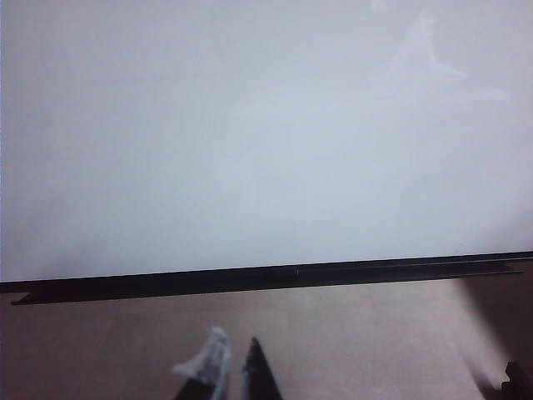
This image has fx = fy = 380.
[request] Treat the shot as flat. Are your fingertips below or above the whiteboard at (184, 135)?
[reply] Below
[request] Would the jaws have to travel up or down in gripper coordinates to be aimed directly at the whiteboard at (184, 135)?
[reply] Down
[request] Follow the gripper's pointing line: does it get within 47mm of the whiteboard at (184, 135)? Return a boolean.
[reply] False
